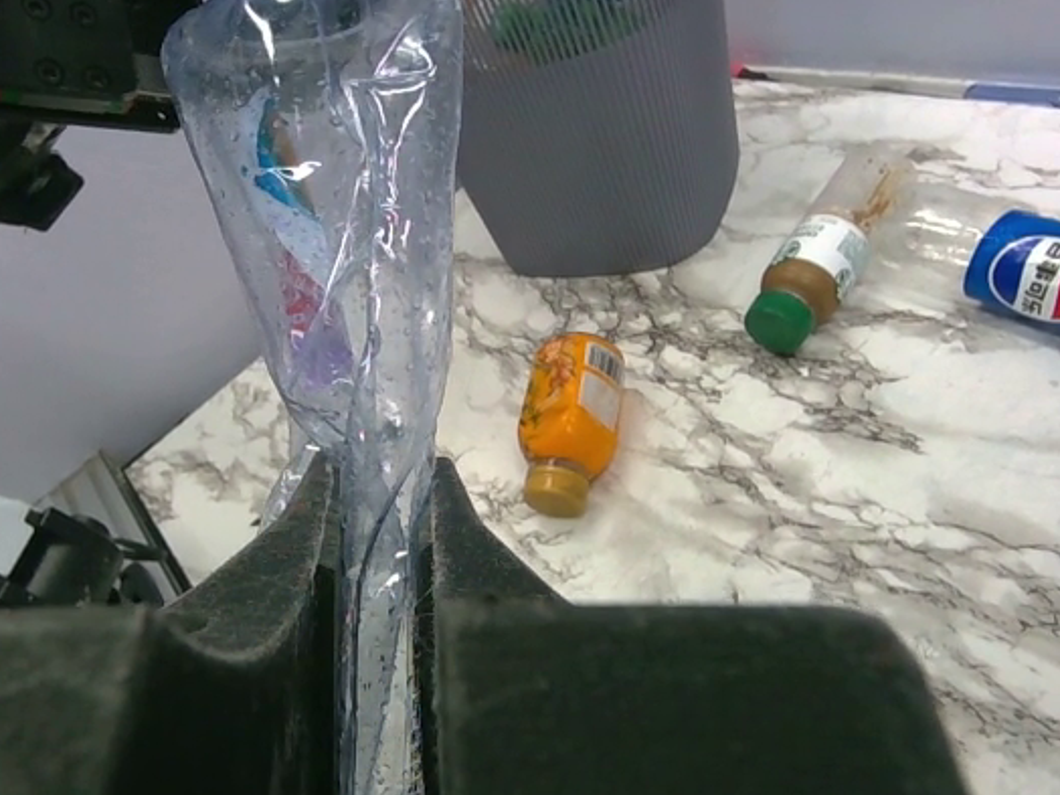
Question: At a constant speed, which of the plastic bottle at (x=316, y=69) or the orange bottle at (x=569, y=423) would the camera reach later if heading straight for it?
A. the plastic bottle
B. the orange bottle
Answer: B

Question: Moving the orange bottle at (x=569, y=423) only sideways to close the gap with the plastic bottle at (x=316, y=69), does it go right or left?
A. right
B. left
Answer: B

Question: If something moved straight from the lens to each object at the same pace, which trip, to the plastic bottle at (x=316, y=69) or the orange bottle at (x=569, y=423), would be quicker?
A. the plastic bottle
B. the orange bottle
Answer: A

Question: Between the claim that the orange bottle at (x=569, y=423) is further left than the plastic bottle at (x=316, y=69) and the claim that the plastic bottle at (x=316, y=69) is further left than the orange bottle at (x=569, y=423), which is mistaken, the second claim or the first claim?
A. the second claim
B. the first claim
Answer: B

